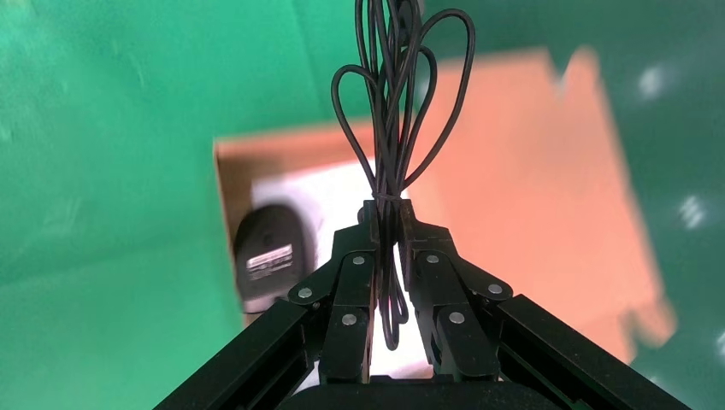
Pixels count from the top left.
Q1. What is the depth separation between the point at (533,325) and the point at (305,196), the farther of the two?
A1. 277mm

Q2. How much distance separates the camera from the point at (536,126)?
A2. 427mm

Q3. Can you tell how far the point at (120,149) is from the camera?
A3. 309mm

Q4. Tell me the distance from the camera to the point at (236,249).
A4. 331mm

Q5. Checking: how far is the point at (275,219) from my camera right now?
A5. 350mm

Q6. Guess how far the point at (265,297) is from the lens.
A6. 333mm

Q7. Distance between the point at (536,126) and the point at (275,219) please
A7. 309mm

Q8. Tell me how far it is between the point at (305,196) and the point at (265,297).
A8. 102mm

